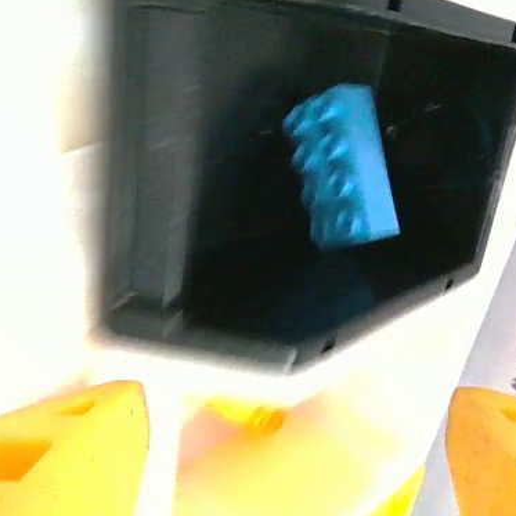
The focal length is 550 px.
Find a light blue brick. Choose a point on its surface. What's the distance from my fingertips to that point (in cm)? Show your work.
Where the fingertips would meet: pixel (299, 410), depth ≈ 9.4 cm
Light blue brick: pixel (343, 169), depth ≈ 22.7 cm
Ahead = object depth − fingertip depth = 22.7 − 9.4 = 13.3 cm
Right of the fingertips ≈ 1.9 cm
Down from the fingertips ≈ -5.2 cm
Straight-line distance = √(ahead² + right² + down²) = √(13.3² + 1.9² + (-5.2)²) = 14.4 cm
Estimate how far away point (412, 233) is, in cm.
28.3
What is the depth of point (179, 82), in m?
0.15
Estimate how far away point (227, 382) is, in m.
0.18
